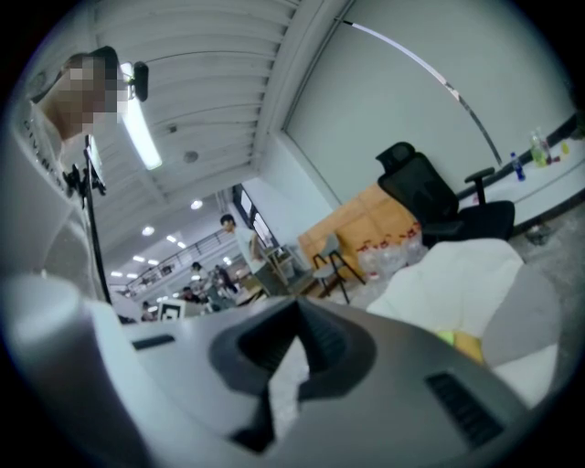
Compute the depth of the spot at [324, 209] in camera coordinates. Measure in metres. Number only.
1.79

How much greater is the camera distance to the spot at [295, 253] than to the spot at [372, 292] (metres)? Number only.
1.59

So how far away from us is the spot at [322, 296] in this picture (metres)? Number only.
1.82

depth of the spot at [357, 232]
Measure in metres. Number only.
1.48

